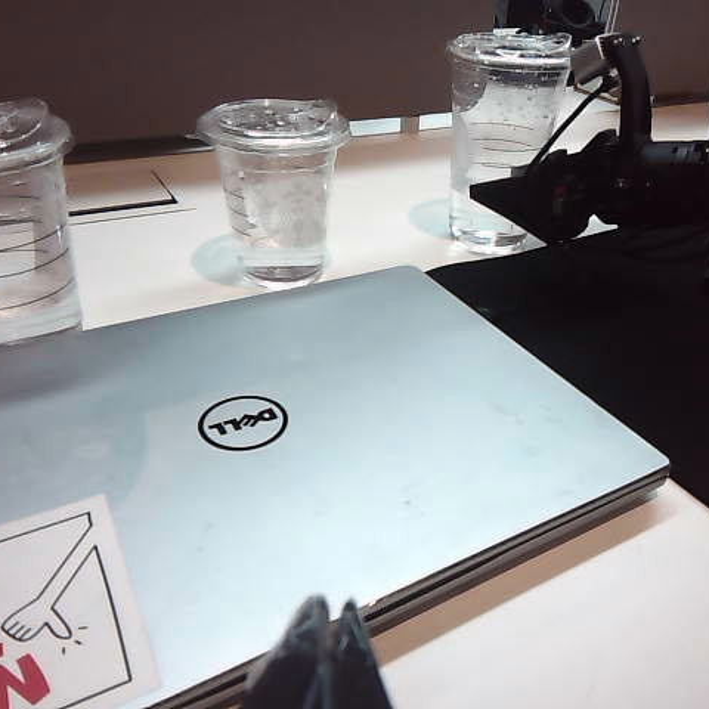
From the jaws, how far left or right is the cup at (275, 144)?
Roughly 6.9 centimeters to the left for the cup at (275, 144).
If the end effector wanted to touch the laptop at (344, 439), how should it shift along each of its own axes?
In the gripper's own frame, the offset from the fingertips to the laptop at (344, 439) is 1.7 centimeters to the left, 10.5 centimeters down and 18.8 centimeters forward.
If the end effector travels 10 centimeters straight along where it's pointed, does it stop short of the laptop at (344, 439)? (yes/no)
Yes.
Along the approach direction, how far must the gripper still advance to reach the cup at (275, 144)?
35.3 centimeters or so.
